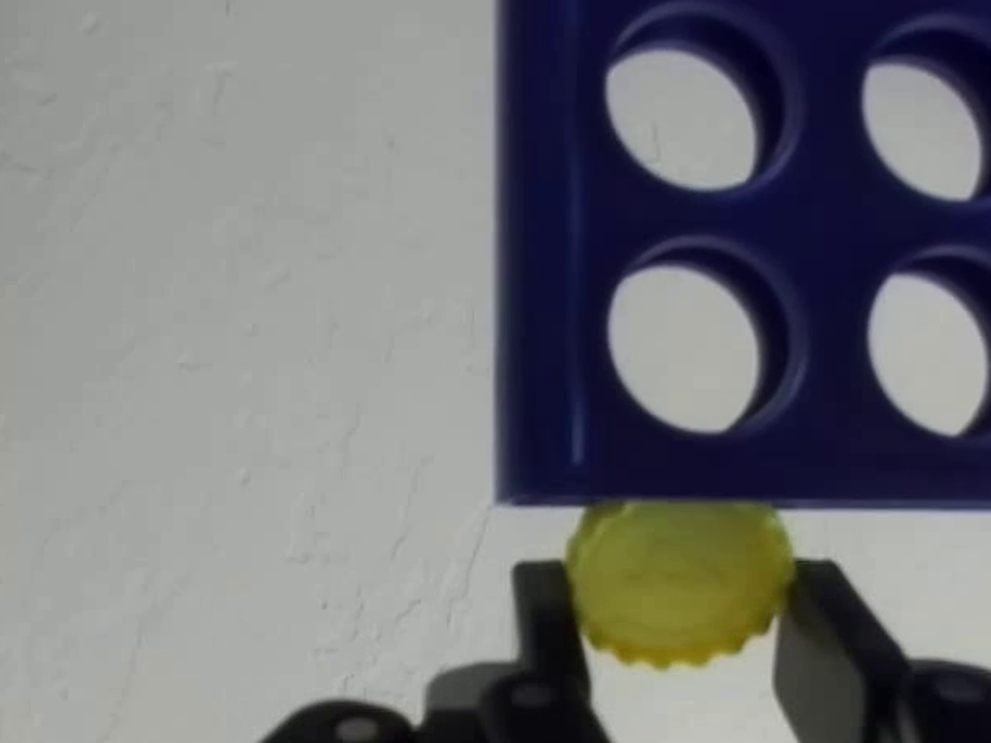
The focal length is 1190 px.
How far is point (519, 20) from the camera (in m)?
0.154
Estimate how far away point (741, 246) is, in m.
0.154
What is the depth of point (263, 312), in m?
0.300
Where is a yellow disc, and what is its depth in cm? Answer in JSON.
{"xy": [679, 566], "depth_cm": 15.9}
